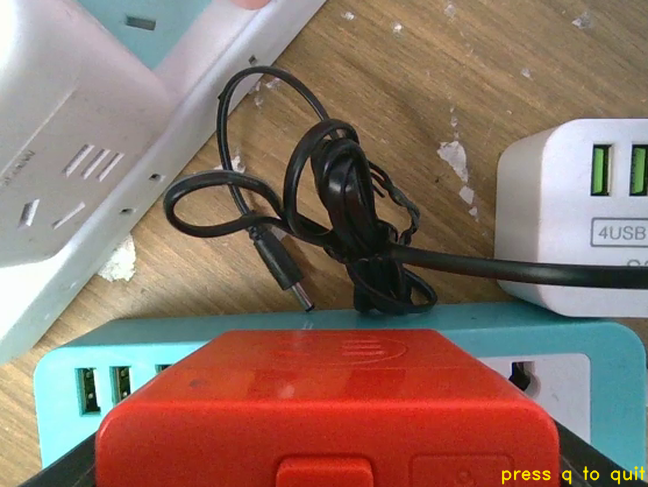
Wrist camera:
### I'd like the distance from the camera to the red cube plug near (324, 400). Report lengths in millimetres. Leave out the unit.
58

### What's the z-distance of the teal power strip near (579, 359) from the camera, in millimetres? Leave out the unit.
113

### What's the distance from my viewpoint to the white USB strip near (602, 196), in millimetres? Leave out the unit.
111

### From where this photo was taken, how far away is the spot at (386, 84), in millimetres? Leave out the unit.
140

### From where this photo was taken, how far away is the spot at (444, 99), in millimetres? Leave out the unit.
140

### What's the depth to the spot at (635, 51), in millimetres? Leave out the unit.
137

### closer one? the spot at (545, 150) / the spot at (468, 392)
spot at (468, 392)

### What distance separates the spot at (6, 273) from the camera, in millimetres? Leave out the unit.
117

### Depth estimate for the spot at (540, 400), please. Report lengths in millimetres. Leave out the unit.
114

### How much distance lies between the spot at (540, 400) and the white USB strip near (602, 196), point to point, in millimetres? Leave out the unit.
53

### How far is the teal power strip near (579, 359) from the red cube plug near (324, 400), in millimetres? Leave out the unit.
85

